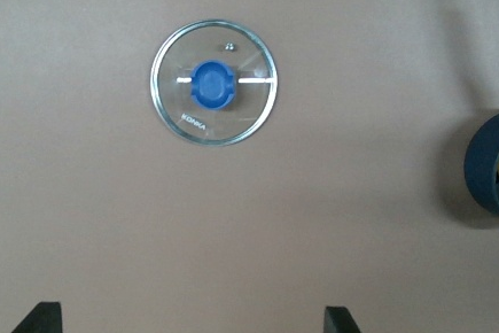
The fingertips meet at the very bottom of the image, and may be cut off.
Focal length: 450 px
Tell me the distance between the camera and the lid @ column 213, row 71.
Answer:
556 mm.
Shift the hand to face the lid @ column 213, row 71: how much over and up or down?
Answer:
0 mm to the right, 142 mm up.
